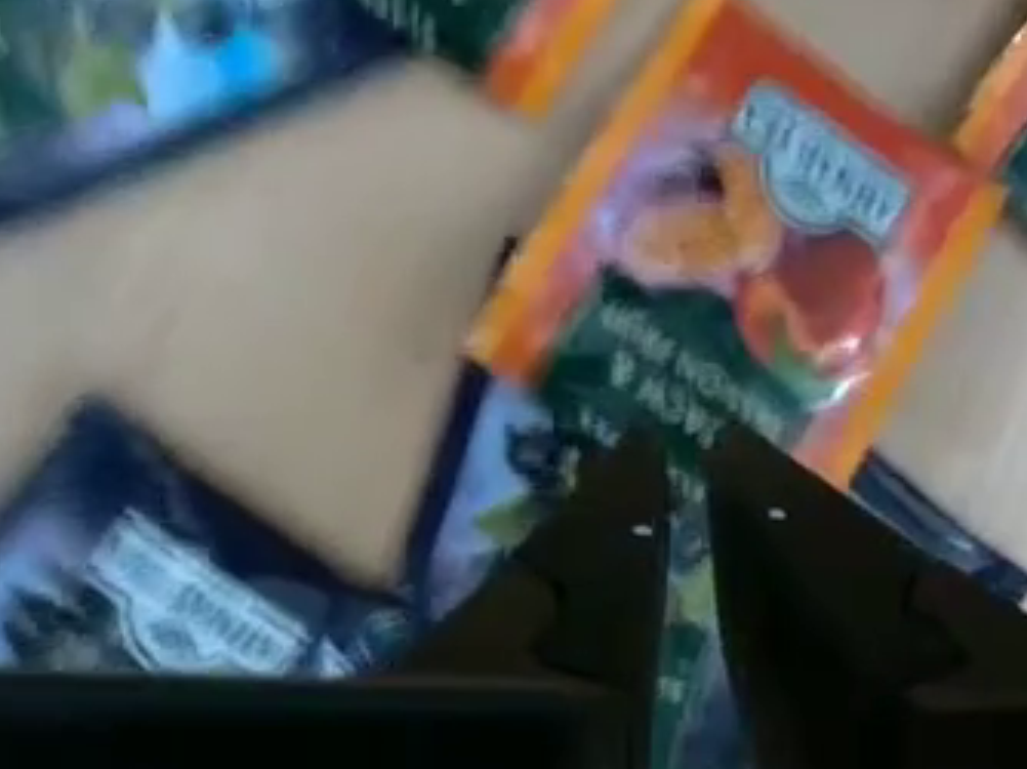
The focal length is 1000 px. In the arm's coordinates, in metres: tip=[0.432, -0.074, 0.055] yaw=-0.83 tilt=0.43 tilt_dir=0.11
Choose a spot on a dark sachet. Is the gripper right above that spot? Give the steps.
Dark sachet: pixel (490, 459)
Going straight down, the gripper lands at: (547, 422)
Gap right in the picture ≈ -0.007 m
Gap up in the picture ≈ -0.007 m
Picture right, in the arm's axes = (cos(yaw), sin(yaw)) = (cos(-0.83), sin(-0.83)) = (0.675, -0.738)
Picture up, in the arm's axes = (-sin(yaw), cos(yaw)) = (0.738, 0.675)
Move = gap right * picture right + gap up * picture up = -0.007 * (0.675, -0.738) + (-0.007) * (0.738, 0.675) = (-0.010, 0.000) m
New position = tip + move = (0.432, -0.074) + (-0.010, 0.000) = (0.422, -0.074) m
Length of the move = sqrt((-0.010)^2 + 0.000^2) = 0.010 m
Lined up (within 0.02 m)? 0.010 < 0.02, so yes
